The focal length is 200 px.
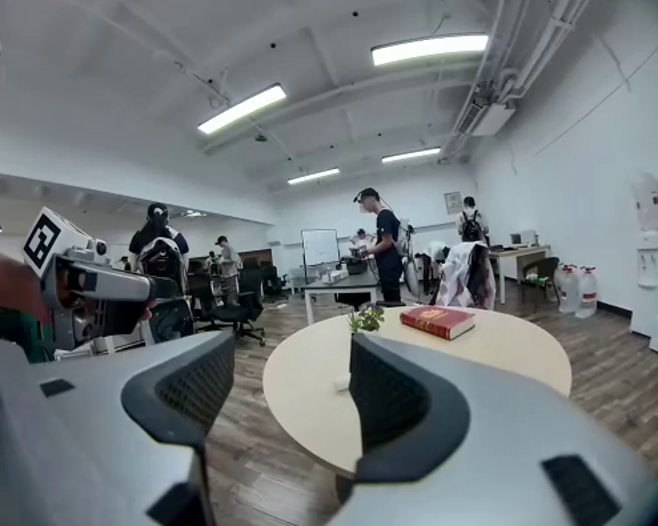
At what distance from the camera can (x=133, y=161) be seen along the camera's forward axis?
1.900m

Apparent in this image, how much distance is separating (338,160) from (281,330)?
12.659ft

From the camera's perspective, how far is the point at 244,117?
2.690 meters

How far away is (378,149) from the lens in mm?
4171

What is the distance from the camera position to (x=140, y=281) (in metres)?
0.144

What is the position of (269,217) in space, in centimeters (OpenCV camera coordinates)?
(-173.4, -132.6, 562.5)

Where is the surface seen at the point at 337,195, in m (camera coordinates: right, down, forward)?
(0.274, -1.898, 5.466)

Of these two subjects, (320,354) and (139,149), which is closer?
(320,354)

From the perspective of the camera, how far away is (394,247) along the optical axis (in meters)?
2.078

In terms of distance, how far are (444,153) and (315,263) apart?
4.304 meters

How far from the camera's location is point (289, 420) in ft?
1.283

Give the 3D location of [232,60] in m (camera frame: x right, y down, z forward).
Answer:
(-1.129, -2.538, 1.584)

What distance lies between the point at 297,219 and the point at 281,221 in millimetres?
539

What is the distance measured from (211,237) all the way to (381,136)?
5.476m

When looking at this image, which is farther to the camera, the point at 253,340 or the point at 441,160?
the point at 441,160

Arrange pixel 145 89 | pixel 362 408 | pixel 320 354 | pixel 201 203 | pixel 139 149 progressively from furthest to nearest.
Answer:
pixel 201 203 > pixel 139 149 > pixel 145 89 > pixel 320 354 > pixel 362 408

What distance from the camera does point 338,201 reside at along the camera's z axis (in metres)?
5.475

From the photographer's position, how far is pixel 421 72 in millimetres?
2048

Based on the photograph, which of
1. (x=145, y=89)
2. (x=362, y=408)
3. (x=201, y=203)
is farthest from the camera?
(x=201, y=203)

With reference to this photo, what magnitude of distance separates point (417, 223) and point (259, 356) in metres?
4.712

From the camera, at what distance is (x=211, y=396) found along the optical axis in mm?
69

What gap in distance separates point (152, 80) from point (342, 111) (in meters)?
3.079

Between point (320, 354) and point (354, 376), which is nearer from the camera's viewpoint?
point (354, 376)
